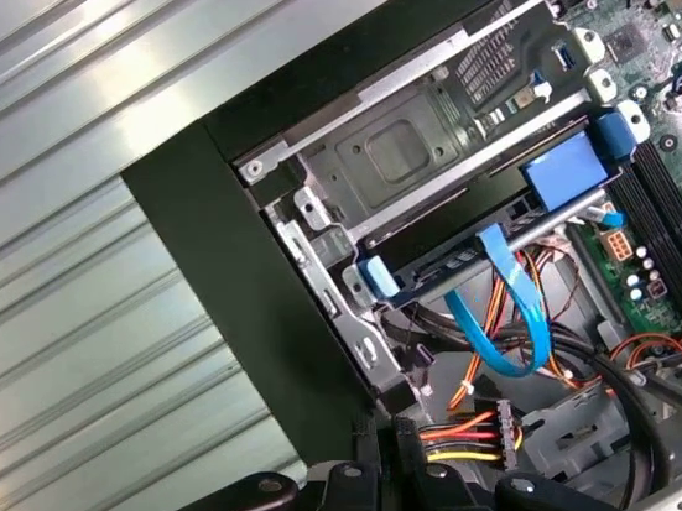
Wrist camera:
- How far away does the surface at (343,348) sit from the point where this was shot?
- 0.179 m
- Given 0.092 m, is the surface at (170,208) nearer the camera than that? Write 1 for yes and 0 for no.
- 0
- How far into the scene is the surface at (68,207), counting from the camera?
- 0.355 m
